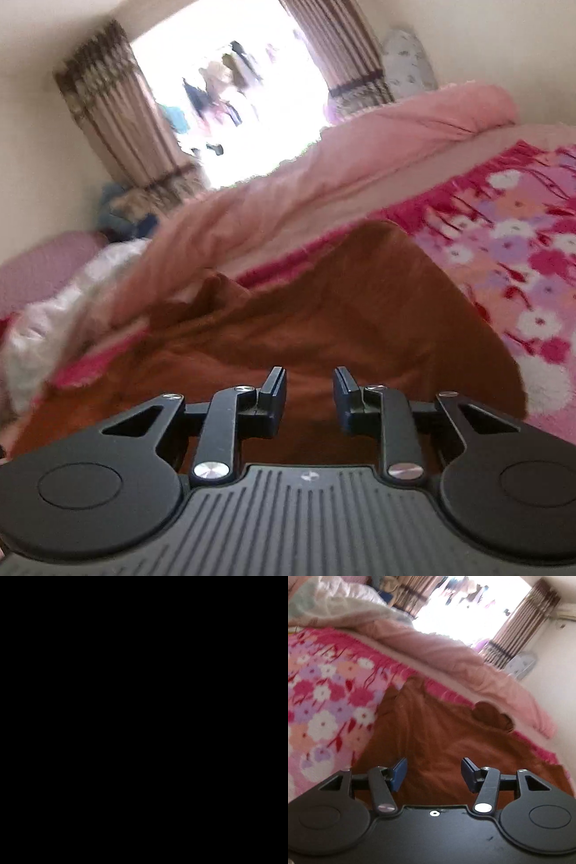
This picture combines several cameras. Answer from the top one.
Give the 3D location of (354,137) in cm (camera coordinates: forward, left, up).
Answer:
(77.8, -16.4, 38.8)

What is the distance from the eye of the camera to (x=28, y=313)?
3.272 ft

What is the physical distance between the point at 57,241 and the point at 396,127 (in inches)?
85.61

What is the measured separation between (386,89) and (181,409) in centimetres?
257.4

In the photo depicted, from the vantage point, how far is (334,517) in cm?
4.4

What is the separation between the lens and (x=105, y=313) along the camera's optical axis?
2.853 feet

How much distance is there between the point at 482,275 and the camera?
0.258 m

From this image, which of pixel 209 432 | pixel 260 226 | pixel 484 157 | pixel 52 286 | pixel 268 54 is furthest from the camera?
pixel 268 54

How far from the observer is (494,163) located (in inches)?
17.27

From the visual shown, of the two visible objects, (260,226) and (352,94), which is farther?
(352,94)

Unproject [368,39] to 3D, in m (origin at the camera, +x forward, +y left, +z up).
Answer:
(1.886, -0.554, 1.842)

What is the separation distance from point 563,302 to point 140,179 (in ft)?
8.962

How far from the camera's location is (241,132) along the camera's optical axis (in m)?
2.901

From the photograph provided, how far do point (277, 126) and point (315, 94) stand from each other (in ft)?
1.575

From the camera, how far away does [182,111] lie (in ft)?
8.927

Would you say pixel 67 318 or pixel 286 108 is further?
pixel 286 108

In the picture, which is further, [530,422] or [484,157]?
[484,157]

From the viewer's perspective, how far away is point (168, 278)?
84.9cm

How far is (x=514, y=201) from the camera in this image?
1.038 feet

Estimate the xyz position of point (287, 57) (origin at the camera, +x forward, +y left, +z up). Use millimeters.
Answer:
(2405, 39, 2036)

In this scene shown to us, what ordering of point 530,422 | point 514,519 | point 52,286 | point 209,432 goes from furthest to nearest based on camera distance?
point 52,286 → point 530,422 → point 209,432 → point 514,519

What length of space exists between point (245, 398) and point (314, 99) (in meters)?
2.959

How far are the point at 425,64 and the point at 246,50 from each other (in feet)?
5.264
